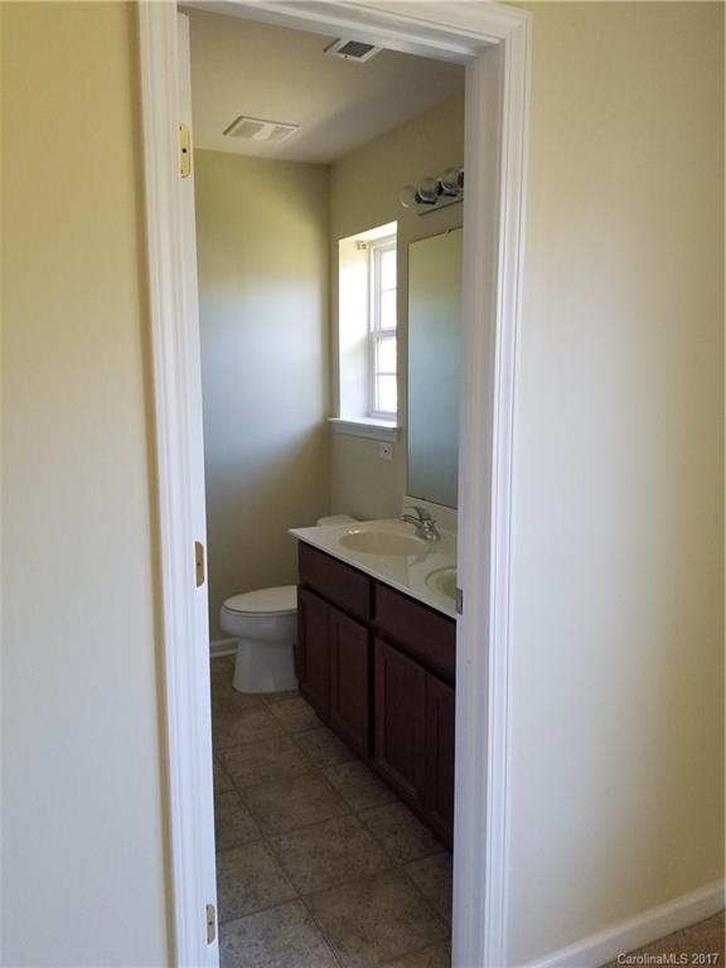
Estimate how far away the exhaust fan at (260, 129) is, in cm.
317.0
